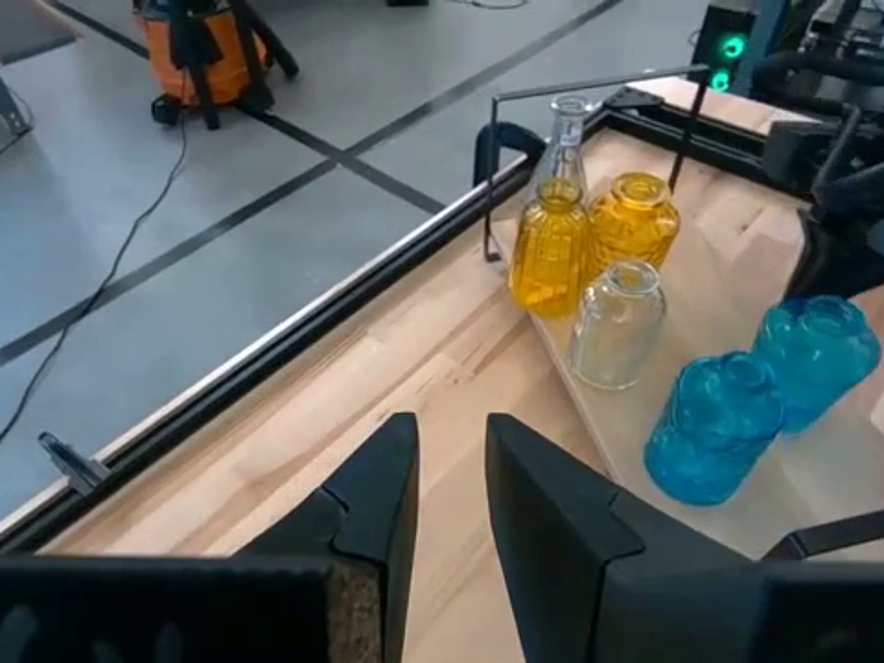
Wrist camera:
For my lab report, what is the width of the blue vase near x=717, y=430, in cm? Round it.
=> About 6 centimeters
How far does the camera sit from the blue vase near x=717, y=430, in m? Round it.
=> About 0.34 meters
